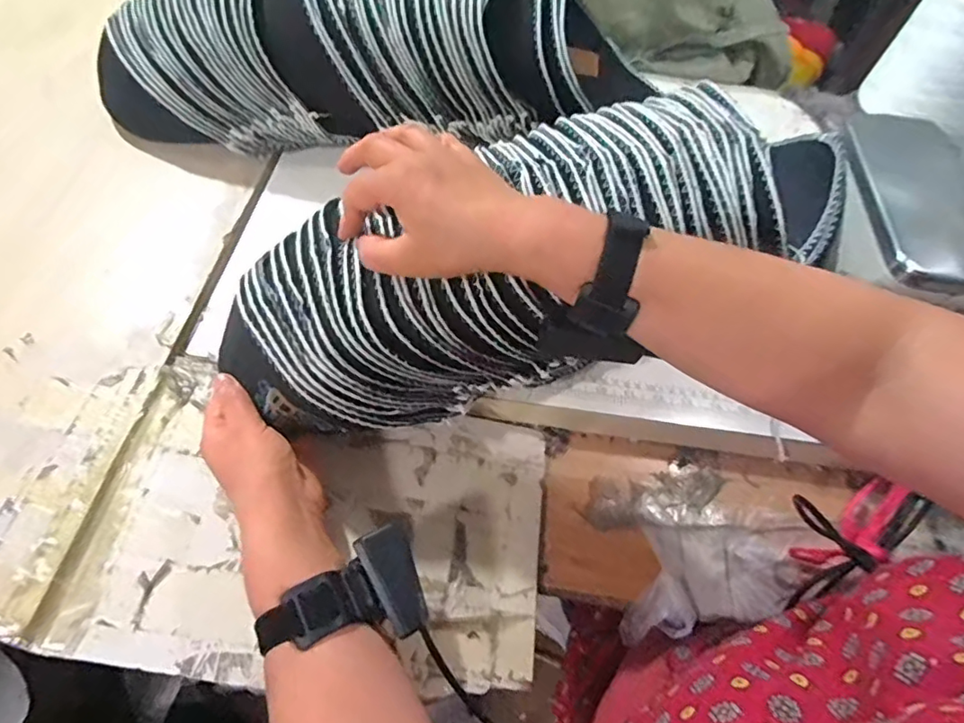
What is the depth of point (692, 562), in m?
0.454
